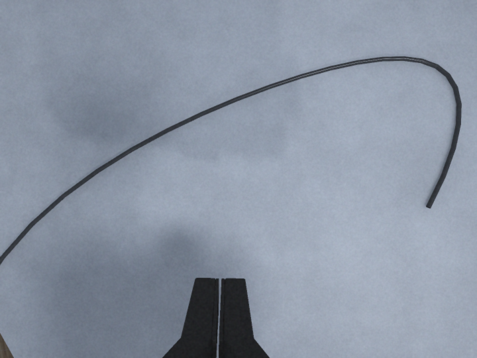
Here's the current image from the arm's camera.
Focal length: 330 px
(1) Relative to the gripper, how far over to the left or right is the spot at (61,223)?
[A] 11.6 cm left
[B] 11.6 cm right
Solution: [A]
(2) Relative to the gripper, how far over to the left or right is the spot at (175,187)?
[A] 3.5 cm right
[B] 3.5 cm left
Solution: [B]
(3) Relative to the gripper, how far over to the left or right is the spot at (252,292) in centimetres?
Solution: 1.8 cm right
